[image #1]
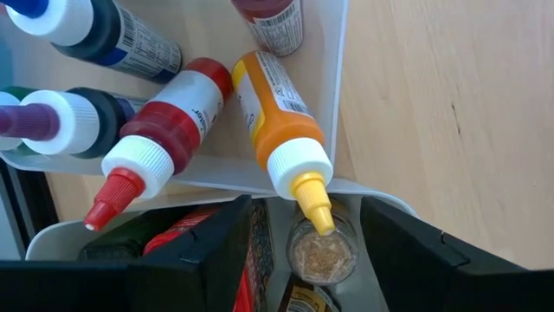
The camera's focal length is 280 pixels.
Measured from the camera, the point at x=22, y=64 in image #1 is 22 centimetres away.
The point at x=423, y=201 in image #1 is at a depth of 20 centimetres.
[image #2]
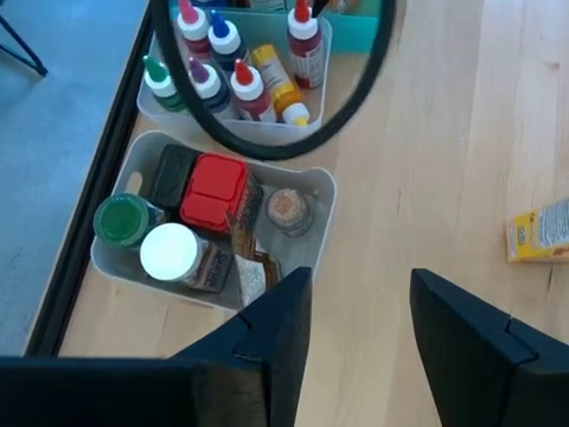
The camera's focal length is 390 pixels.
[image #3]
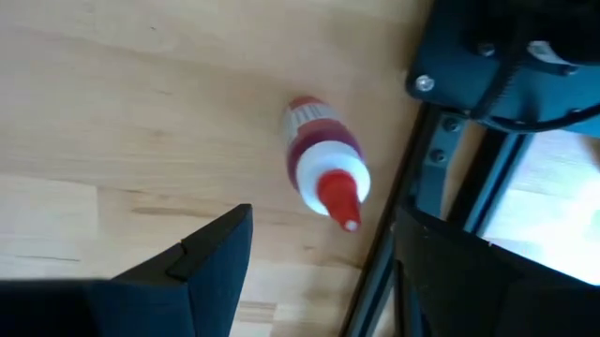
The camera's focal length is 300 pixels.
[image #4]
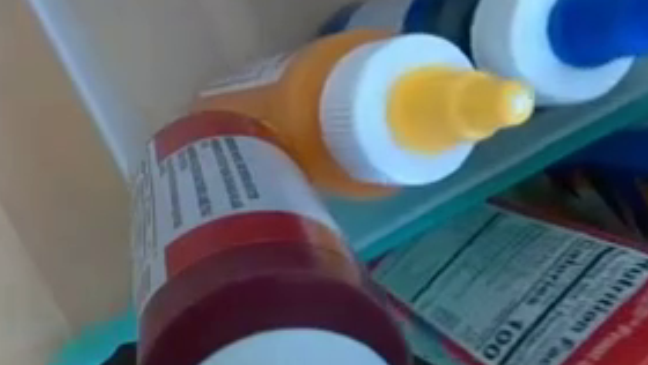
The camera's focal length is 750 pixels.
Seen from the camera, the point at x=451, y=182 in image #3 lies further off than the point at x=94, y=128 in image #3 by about 3 centimetres.
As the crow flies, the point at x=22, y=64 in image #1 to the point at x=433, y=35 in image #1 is 30 centimetres.
